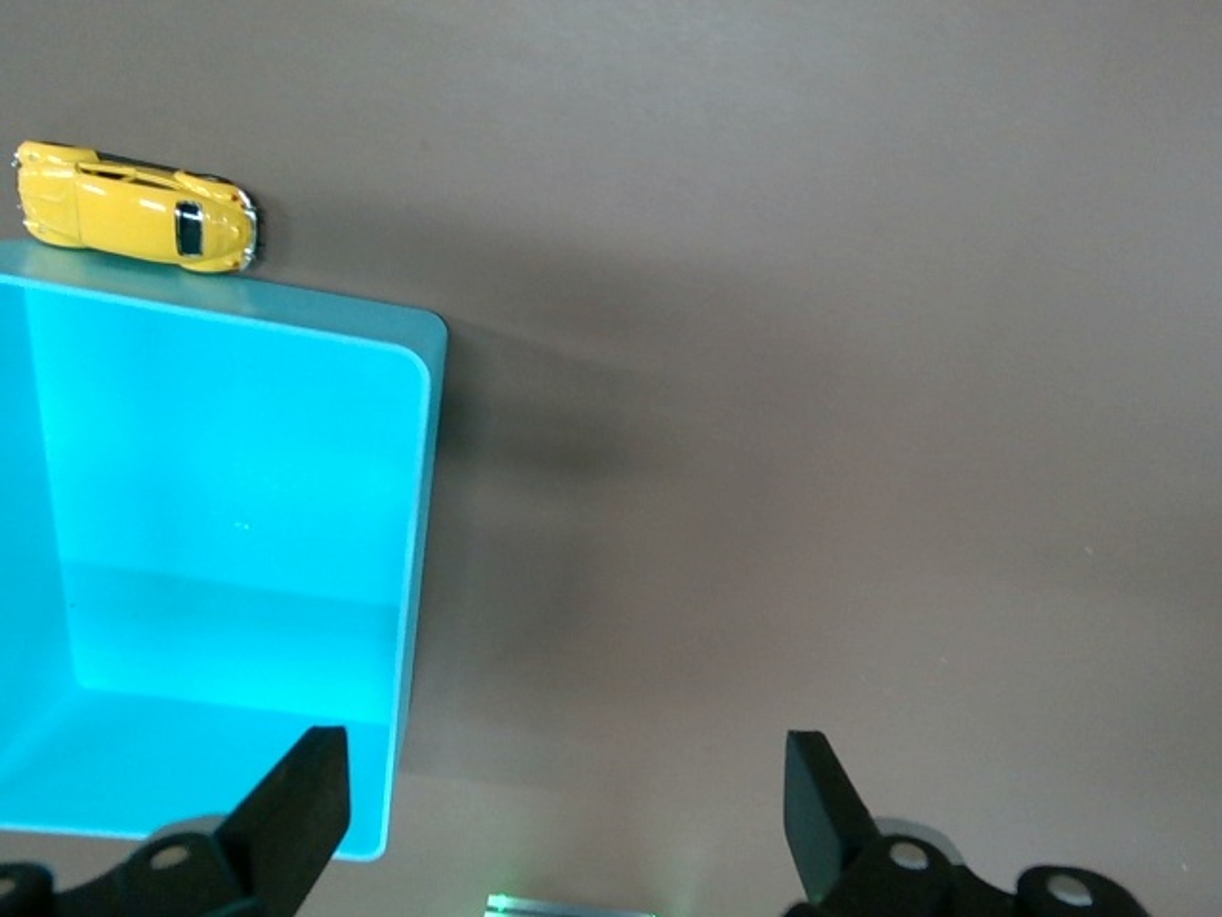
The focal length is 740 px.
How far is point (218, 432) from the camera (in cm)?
42.6
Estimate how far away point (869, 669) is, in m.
0.524
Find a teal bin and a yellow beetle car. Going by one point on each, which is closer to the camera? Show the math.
Teal bin: at (218, 440), depth ≈ 42.9 cm
Yellow beetle car: at (86, 199), depth ≈ 34.3 cm
Depths: 34.3 < 42.9
Closer: yellow beetle car
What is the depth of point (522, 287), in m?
0.401
